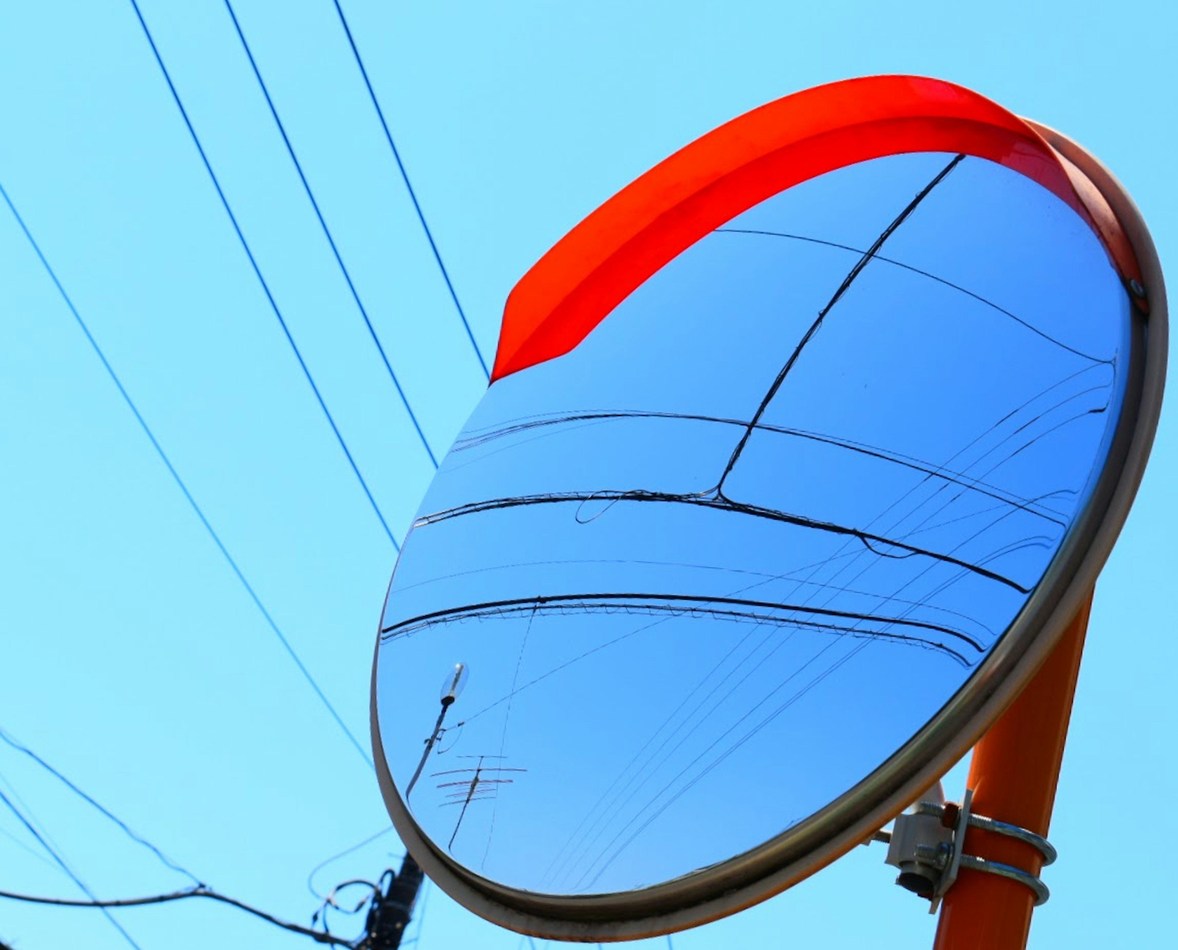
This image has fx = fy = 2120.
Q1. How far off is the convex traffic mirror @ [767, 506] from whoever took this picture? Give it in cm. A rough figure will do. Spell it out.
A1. two hundred one centimetres

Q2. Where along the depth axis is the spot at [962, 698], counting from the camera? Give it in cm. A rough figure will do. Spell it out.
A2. one hundred sixty-nine centimetres

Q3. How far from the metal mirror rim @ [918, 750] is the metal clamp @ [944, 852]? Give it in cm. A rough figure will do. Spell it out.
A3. twenty-one centimetres

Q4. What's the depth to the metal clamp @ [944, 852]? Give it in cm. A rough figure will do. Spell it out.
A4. one hundred eighty-five centimetres

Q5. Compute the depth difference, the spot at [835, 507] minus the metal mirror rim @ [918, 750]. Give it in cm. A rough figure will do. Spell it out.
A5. twenty-six centimetres

